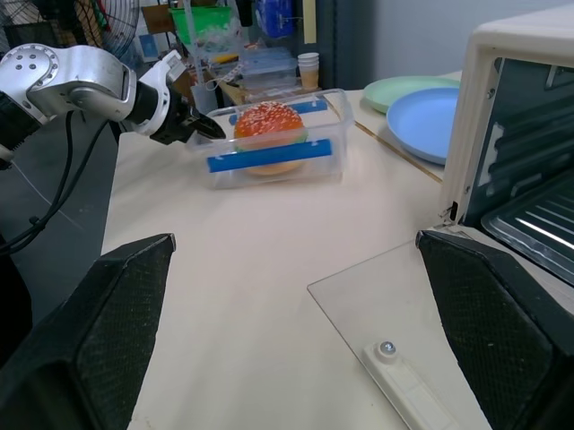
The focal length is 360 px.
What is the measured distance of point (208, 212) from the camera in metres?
0.420

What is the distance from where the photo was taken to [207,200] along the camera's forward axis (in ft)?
1.453

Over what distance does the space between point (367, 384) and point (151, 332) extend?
0.186 metres

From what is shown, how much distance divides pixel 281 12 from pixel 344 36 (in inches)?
8.93

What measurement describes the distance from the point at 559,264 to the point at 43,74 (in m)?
0.461

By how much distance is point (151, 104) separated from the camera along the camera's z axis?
1.280 feet

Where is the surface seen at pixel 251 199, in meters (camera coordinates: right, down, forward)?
(-0.037, -0.018, 0.432)

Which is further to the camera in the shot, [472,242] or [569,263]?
[569,263]

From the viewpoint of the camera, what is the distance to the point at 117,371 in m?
0.067

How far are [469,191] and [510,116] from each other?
63mm

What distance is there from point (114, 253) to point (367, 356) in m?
0.202

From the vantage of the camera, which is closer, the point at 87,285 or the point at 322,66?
the point at 87,285

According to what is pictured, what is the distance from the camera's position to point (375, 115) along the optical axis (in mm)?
606

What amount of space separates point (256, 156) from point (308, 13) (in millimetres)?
699

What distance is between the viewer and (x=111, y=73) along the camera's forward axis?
354mm

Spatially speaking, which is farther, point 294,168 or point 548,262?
point 294,168

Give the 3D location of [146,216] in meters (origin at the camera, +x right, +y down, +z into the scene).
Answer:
(-0.163, 0.003, 0.427)

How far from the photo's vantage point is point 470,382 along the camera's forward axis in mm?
76

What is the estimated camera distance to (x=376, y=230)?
0.354 metres

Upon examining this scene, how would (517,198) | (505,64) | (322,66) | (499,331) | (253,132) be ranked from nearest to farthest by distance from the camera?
(499,331), (505,64), (517,198), (253,132), (322,66)

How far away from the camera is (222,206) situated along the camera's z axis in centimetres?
42.8

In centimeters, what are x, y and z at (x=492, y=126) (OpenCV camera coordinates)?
(15.7, -6.5, 26.0)

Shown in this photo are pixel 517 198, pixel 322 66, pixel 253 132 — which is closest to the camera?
pixel 517 198
